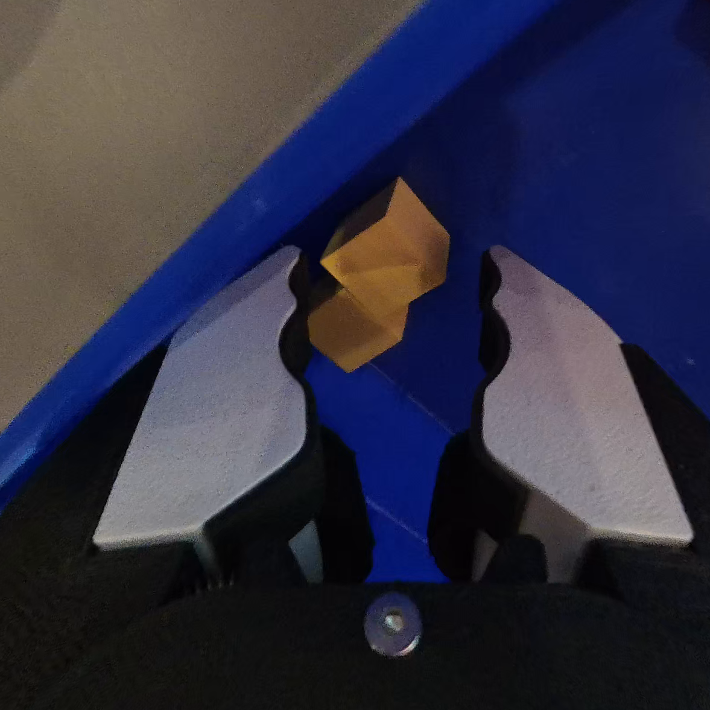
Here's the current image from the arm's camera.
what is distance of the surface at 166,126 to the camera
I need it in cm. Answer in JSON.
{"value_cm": 14.4}
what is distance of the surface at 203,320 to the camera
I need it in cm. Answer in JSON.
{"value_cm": 10.1}
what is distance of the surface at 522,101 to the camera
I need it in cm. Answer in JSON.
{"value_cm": 11.4}
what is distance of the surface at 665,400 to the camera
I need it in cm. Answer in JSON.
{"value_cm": 7.7}
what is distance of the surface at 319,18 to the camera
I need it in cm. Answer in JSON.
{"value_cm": 11.3}
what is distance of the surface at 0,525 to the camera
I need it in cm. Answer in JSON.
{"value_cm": 7.0}
